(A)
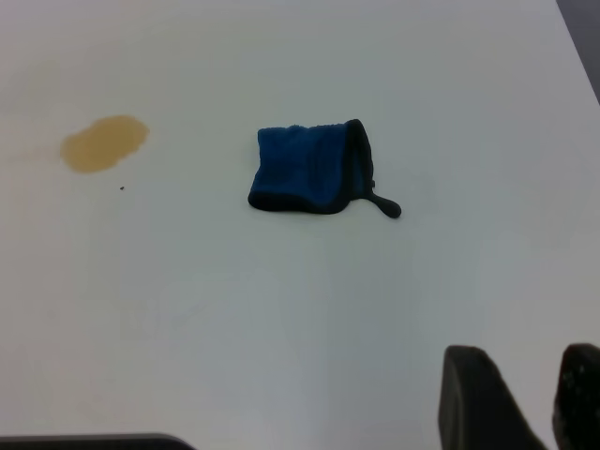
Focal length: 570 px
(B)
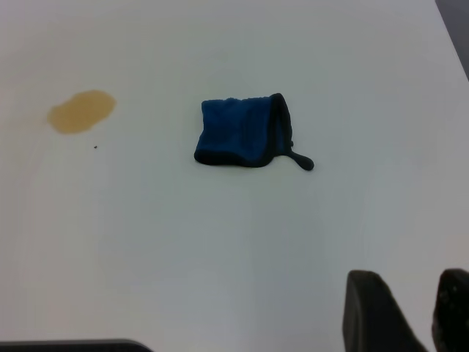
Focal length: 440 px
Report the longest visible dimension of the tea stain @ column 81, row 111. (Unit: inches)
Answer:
3.5
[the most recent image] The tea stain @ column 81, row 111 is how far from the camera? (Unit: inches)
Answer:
24.4
